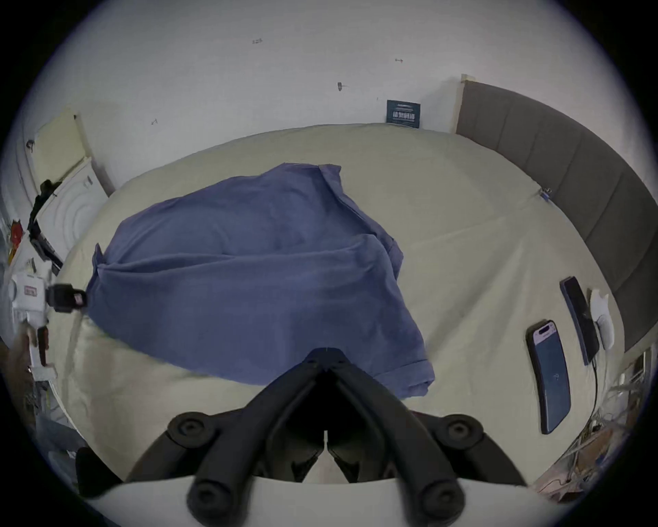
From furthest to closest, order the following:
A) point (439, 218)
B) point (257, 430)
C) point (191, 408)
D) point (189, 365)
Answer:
point (439, 218), point (189, 365), point (191, 408), point (257, 430)

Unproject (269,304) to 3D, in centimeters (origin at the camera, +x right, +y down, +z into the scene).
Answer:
(-6.0, 4.1, 18.9)

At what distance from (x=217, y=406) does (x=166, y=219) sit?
37.0 centimetres

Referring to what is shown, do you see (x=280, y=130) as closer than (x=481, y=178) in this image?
No

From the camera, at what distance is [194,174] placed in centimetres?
47.2

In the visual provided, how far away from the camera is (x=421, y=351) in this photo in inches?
5.93

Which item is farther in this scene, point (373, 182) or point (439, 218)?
point (373, 182)

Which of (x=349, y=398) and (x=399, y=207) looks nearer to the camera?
(x=349, y=398)

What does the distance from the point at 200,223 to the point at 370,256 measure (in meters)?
0.28

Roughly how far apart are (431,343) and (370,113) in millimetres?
970

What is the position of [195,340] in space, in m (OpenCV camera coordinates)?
(-0.144, 0.082, 0.167)

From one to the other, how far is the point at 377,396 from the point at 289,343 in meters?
0.12

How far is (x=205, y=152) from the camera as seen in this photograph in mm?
656

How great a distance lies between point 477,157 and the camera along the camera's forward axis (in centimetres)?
42.9

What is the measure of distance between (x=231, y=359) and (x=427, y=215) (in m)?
0.32

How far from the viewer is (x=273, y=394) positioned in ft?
0.20

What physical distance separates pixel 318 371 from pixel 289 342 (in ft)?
0.32

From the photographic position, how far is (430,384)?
0.14 m

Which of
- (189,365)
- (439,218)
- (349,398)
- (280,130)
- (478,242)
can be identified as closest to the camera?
(349,398)

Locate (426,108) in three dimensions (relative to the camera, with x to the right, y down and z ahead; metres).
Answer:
(0.484, -0.768, 0.683)

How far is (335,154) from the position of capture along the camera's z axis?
43.3 centimetres

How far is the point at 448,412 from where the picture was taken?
119 mm

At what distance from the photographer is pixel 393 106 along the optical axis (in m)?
0.69
